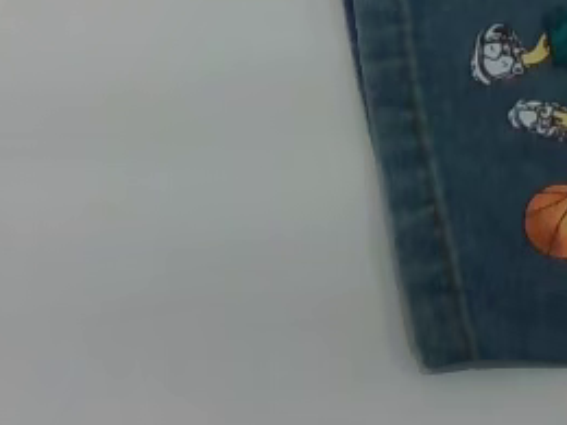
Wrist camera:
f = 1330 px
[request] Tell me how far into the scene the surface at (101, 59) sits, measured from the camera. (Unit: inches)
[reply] 17.6
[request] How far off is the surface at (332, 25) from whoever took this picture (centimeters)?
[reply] 44.3
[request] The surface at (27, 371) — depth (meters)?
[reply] 0.401
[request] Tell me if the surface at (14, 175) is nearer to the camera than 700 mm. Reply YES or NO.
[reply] YES
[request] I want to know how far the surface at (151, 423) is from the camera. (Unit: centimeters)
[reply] 38.8
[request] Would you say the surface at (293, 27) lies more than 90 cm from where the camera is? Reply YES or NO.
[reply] NO
